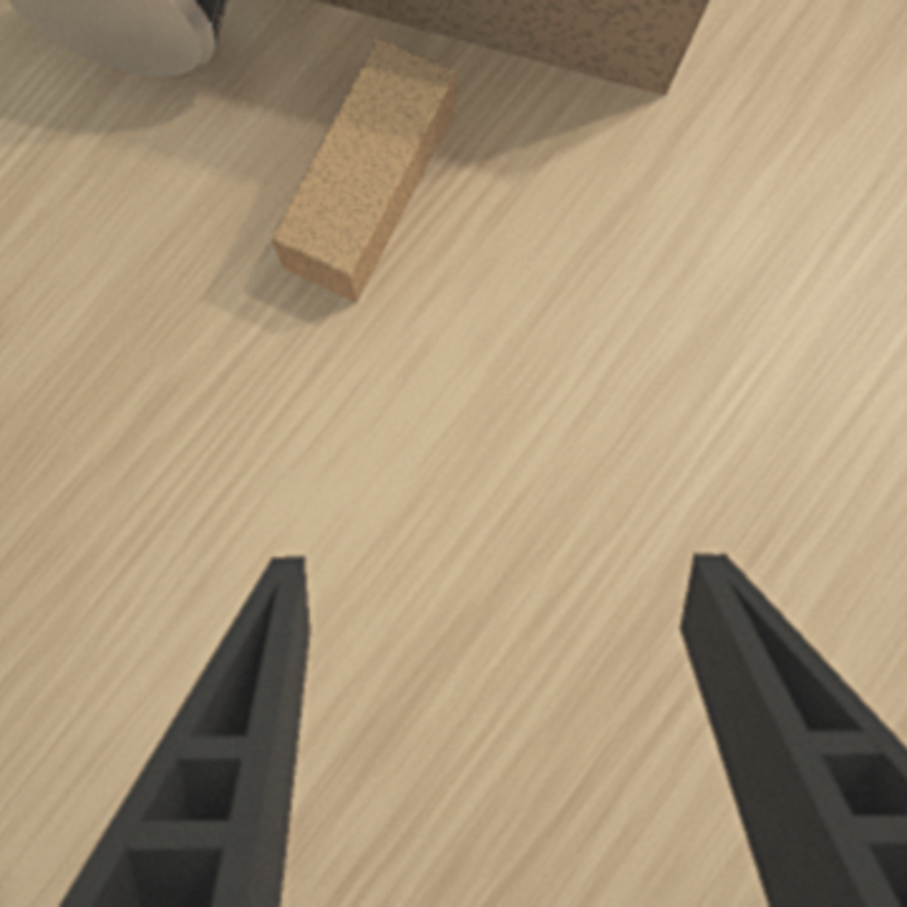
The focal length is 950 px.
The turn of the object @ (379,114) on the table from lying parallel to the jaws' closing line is 64 deg.
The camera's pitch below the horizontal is 81 deg.
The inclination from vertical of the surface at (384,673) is 90 deg.
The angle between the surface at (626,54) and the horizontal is 90 deg.
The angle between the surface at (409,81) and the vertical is 90 deg.
